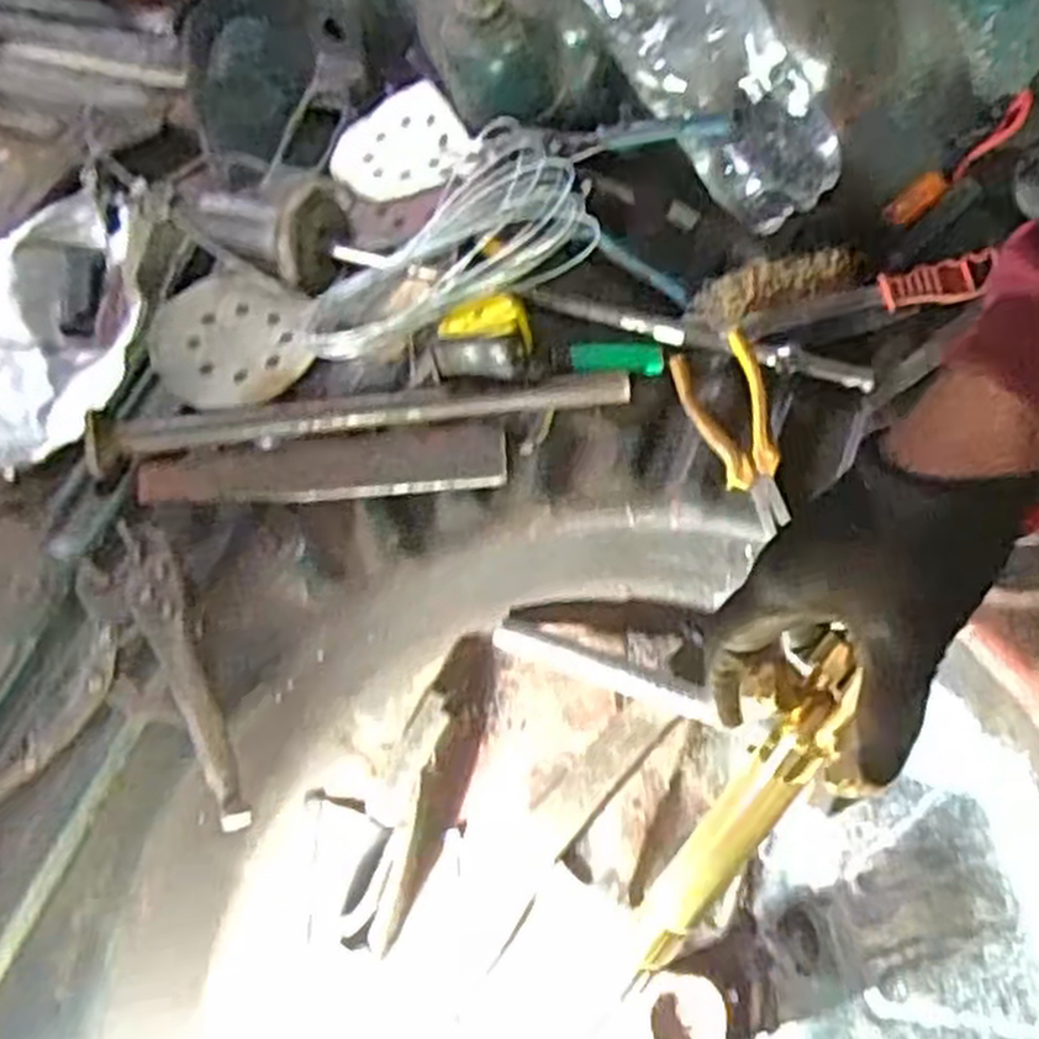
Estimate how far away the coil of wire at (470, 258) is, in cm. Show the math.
Opposite edges: (308, 318), (586, 196)
Actual size parallel to the image plane: about 22.3 cm
Apparent size = sqrt((586 - 308)^2 + (318 - 196)^2) = 304 px
Focal length: about 990 px
Depth = focal length * actual size / apparent size = 990 * 22.3 / 304 = 72.6 cm
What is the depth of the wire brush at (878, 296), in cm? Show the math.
Opposite edges: (703, 325), (997, 255)
Actual size parallel to the image plane: about 22.1 cm
Apparent size = sqrt((997 - 703)^2 + (325 - 255)^2) = 302 px
Depth = focal length * actual size / apparent size = 990 * 22.1 / 302 = 72.4 cm
